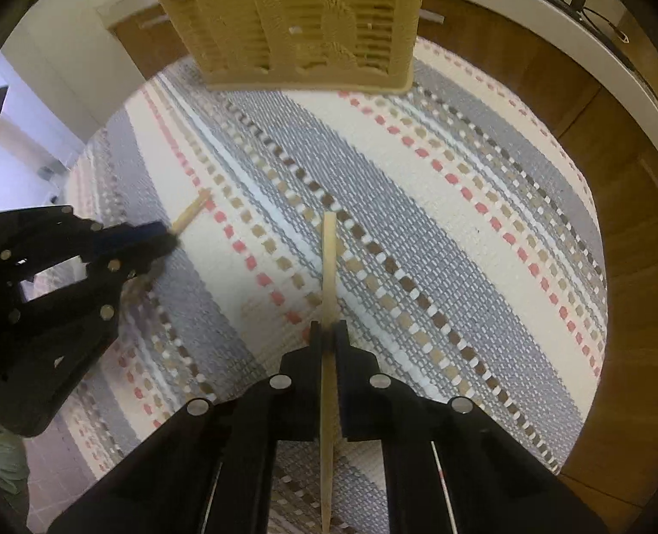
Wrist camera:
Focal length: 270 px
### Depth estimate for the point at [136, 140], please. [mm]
184 mm

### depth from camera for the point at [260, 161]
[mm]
160 mm

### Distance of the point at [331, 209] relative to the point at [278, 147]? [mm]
60 mm

